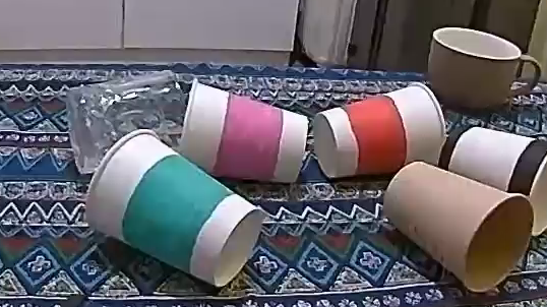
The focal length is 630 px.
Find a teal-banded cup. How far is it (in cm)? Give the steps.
Location: (173, 212)
Edges: (95, 169), (255, 245)
Size in pixels = √((255 - 95)² + (245 - 169)²) = 177 px
Real size ≈ 10.7 cm
Depth = focal length · real size / size in pixels = 630 · 10.7 / 177 = 38.1 cm
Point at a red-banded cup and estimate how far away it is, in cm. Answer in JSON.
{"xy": [378, 128], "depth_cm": 48.7}
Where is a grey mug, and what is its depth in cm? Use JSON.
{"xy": [473, 65], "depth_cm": 64.4}
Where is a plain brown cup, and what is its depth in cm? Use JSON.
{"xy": [460, 223], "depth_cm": 38.0}
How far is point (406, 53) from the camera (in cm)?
137.7
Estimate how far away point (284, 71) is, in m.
0.703
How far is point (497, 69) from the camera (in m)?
0.649
